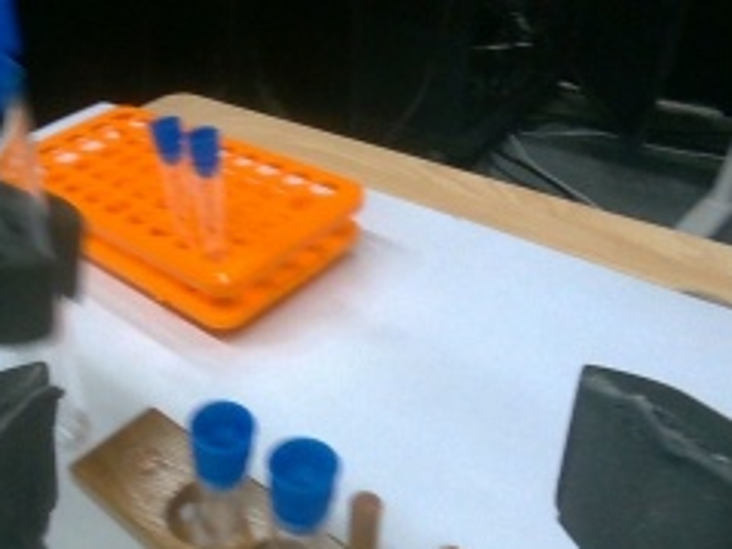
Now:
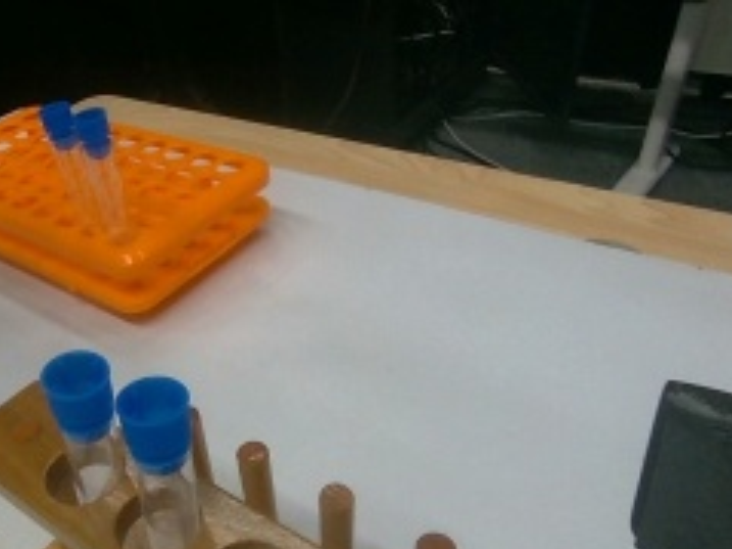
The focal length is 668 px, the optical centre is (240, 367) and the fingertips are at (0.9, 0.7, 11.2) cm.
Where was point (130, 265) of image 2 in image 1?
[225, 283]
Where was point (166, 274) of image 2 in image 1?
[256, 292]
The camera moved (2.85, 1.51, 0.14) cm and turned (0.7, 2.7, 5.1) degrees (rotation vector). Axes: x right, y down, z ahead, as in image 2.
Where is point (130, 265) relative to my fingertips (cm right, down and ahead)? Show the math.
In image 1: (225, 283)
Lens distortion: small
Without the rotation = (225, 283) rotated by (-0.7, -2.7, -5.1) degrees = (186, 294)
Disparity in x = 186 − 130 = 56 px
Pixels from centre = 186 − 240 = -54 px
Depth = (focal length × move right − pixels from centre × move ahead) / disparity = (668 × 2.85 − (-54) × 0.14) / 56 = (1903.8 − (-7.56)) / 56 = 1911.36 / 56 = 34.1 cm
Right of the camera = (x − centre x) × depth / focal length = (130 − 240) × 34.1 / 668 = -5.6 cm
Down from the camera = (y − centre y) × depth / focal length = (265 − 367) × 34.1 / 668 = -5.2 cm
From the fingertips = (right, down, depth) − fingertips = (-5.6, -5.2, 34.1) − (0.9, 0.7, 11.2) = (-6.5, -5.9, 22.9) cm
Would the fingertips close on that exact spot? no
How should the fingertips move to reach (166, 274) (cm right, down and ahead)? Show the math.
In image 1: (256, 292)
Lens distortion: small
Without the rotation = (256, 292) rotated by (-0.7, -2.7, -5.1) degrees = (218, 301)
Disparity in x = 218 − 166 = 52 px
Pixels from centre = 218 − 240 = -22 px
Depth = (focal length × move right − pixels from centre × move ahead) / disparity = (668 × 2.85 − (-22) × 0.14) / 52 = (1903.8 − (-3.08)) / 52 = 1906.88 / 52 = 36.7 cm
Right of the camera = (x − centre x) × depth / focal length = (166 − 240) × 36.7 / 668 = -4.1 cm
Down from the camera = (y − centre y) × depth / focal length = (274 − 367) × 36.7 / 668 = -5.1 cm
From the fingertips = (right, down, depth) − fingertips = (-4.1, -5.1, 36.7) − (0.9, 0.7, 11.2) = (-5.0, -5.8, 25.5) cm
Would the fingertips close on that exact spot? no
